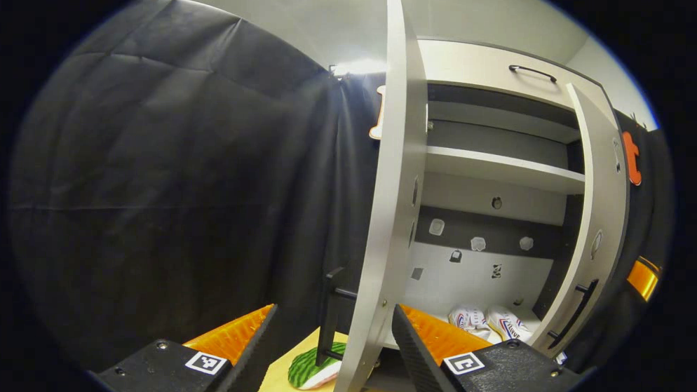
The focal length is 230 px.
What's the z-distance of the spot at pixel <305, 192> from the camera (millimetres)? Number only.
952

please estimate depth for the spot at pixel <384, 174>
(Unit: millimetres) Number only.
137

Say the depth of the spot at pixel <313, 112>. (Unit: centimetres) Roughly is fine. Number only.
96

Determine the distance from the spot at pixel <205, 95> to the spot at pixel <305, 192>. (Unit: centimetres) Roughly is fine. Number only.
61

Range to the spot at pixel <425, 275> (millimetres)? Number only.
638

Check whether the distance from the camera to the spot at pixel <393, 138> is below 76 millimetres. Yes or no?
No

